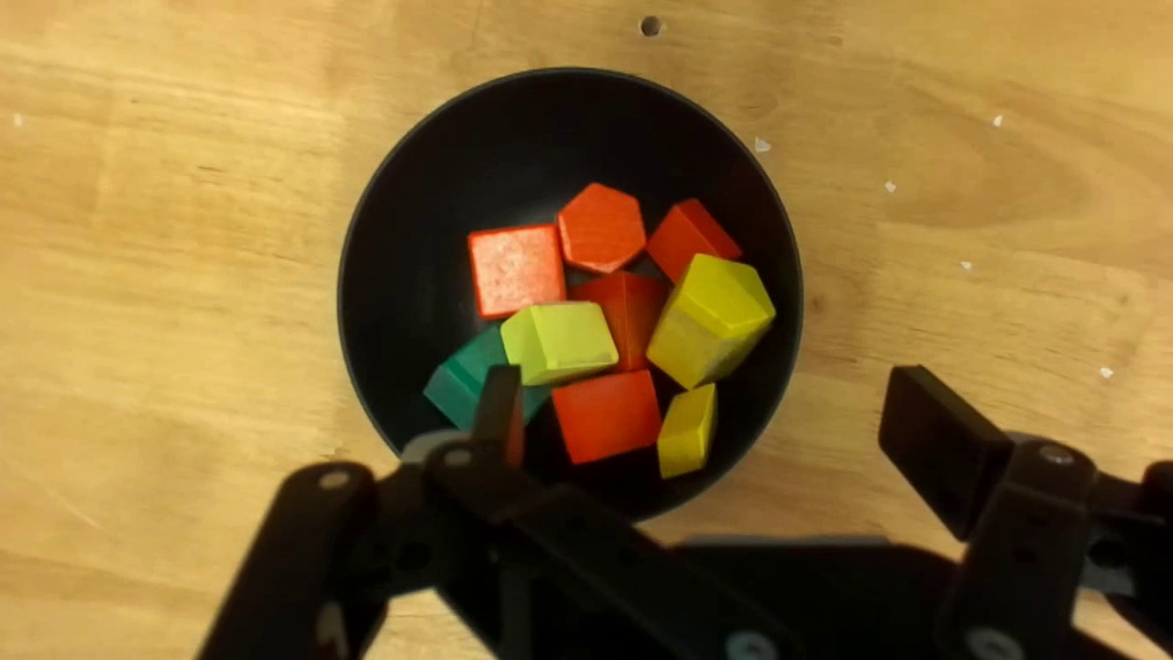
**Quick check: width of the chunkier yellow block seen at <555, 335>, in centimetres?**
Maybe 4.2 centimetres.

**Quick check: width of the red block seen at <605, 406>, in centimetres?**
Maybe 4.0 centimetres.

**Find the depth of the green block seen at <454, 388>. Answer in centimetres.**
I'd estimate 27.0 centimetres.

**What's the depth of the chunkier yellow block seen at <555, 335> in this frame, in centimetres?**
I'd estimate 25.9 centimetres.

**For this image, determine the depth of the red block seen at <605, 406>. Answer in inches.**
Approximately 10.6 inches.

